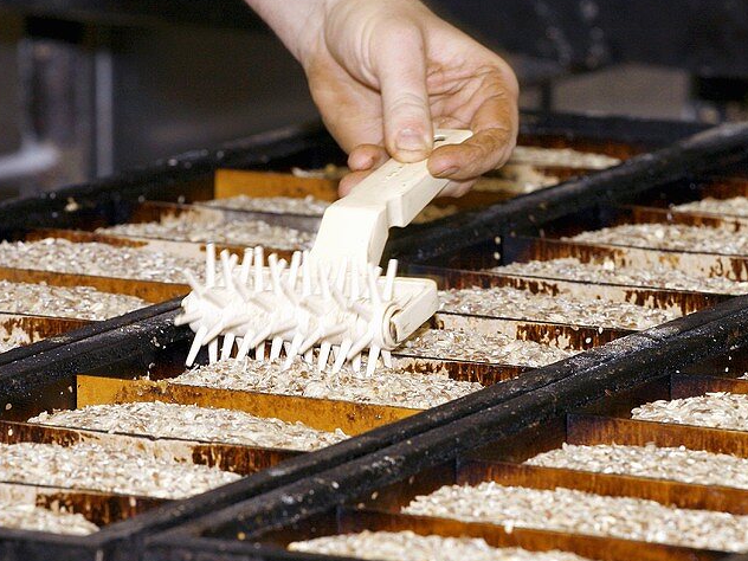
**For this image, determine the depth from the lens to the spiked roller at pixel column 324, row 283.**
1.61 m from the camera.

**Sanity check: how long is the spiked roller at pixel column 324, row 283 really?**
I'd say 0.19 m.

